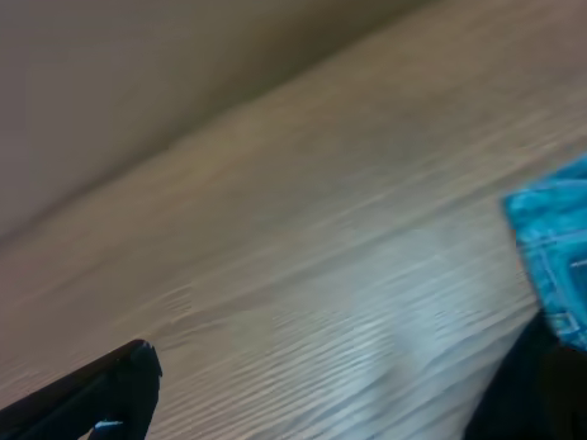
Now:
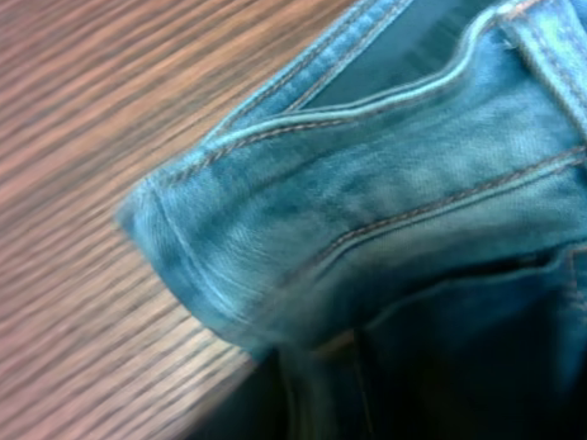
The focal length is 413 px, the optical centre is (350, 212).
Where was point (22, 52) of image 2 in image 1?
[463, 143]
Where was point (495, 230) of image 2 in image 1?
out of view
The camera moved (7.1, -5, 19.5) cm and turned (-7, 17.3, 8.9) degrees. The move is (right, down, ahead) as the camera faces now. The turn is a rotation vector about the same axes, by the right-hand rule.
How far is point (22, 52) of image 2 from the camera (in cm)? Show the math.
Match in image 1: (463, 143)
Lens distortion: small
Corrected for the turn = (463, 143) rotated by (7, -17.3, -8.9) degrees = (321, 86)
Shift in x = 321 - 22 = 299 px
Pixels from centre = 321 - 350 = -29 px
Depth = (focal length * move right - pixels from centre * move ahead) / shift = (413 * 7.1 - (-29) * 19.5) / 299 = (2932.3 - (-565.5)) / 299 = 3497.8 / 299 = 11.7 cm
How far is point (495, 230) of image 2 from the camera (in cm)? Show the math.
Match in image 1: out of view, so can't triangulate
Estimated depth ≈ 10.5 cm
